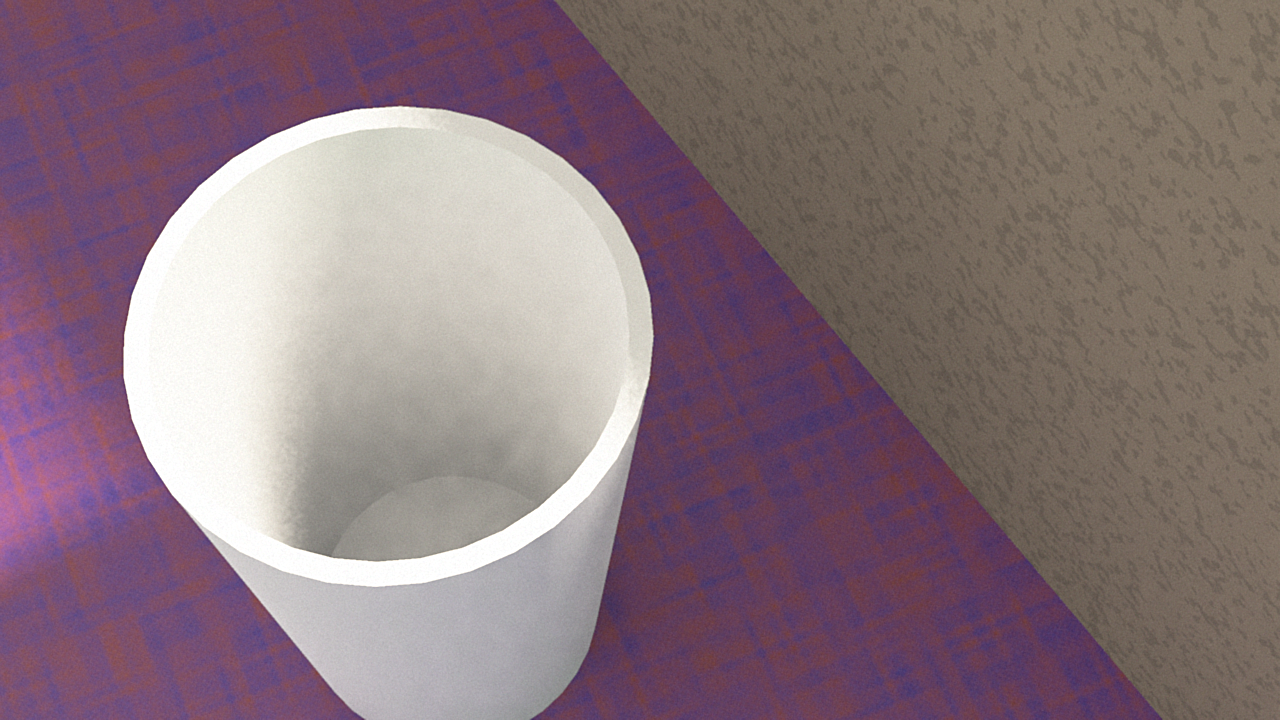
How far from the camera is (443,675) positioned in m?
0.366

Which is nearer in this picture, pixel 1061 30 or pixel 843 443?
pixel 1061 30

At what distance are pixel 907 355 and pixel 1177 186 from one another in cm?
11.5

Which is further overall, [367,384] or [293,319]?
[367,384]

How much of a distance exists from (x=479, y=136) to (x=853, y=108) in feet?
0.202

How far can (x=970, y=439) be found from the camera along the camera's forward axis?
1.357 feet

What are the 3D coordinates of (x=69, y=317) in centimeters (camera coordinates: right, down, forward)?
(-9.6, -0.7, 44.4)

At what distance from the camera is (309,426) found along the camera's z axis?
39.3cm

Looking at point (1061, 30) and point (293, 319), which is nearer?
point (1061, 30)

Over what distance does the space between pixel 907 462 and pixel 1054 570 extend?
3.1 cm

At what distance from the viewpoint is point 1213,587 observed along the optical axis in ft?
1.193

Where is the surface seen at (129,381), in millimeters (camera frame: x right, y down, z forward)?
(-64, 3, 329)

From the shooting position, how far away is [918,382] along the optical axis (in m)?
0.419

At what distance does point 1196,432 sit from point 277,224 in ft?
0.406

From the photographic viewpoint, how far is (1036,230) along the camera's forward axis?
1.135 ft

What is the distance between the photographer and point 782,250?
17.31 inches

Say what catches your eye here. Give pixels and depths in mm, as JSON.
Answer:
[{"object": "cup", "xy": [402, 400], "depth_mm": 403}]

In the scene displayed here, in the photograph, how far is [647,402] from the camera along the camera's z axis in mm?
435
